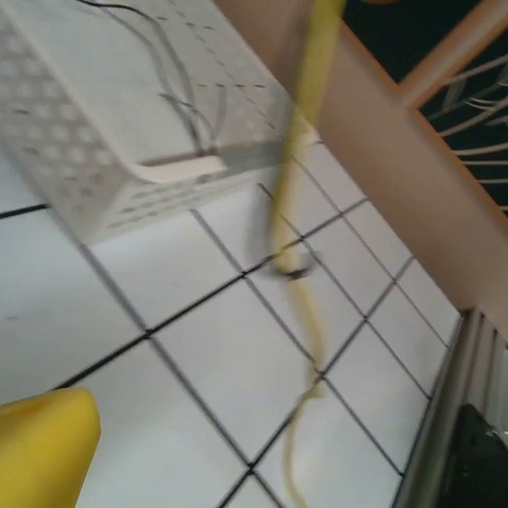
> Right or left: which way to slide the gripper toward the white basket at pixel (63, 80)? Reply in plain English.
In this image, the white basket at pixel (63, 80) sits on the gripper's left.
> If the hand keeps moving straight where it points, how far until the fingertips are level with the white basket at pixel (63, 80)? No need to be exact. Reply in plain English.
Only counting the approach direction, the white basket at pixel (63, 80) is forward of the fingertip plane by 15 cm.
